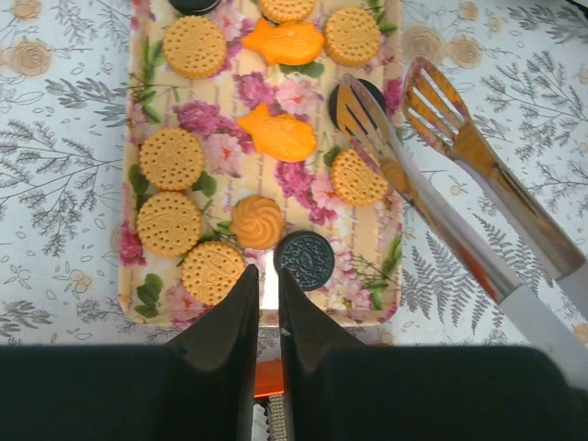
Input: Taking min over x of the image's centre point and the floral tray at [199, 105], which would be picked, the centre or the object? Format: JSON
Output: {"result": "the object"}
Input: In standard image coordinates, is the x value of the floral tray at [199, 105] less than half the image width? Format: JSON
Output: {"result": "yes"}
